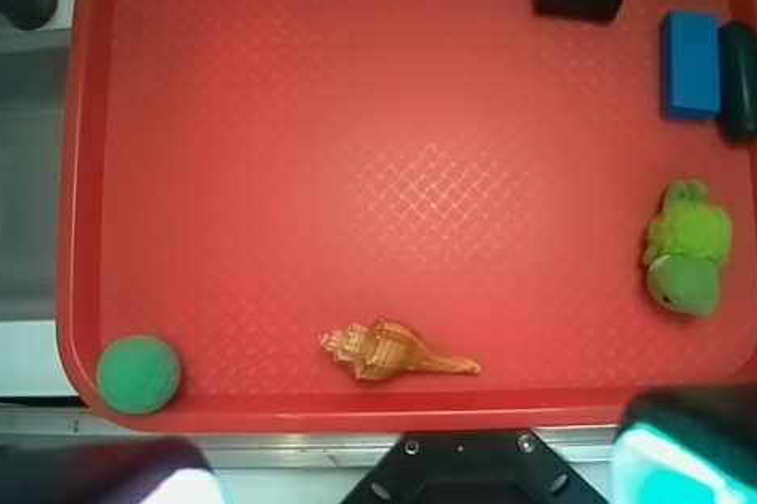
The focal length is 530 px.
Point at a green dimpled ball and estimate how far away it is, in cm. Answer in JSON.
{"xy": [139, 366], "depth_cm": 25.6}
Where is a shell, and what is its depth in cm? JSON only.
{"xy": [381, 350], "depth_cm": 26.3}
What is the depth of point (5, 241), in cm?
29.4
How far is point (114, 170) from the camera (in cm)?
29.7
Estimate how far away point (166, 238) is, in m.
0.295
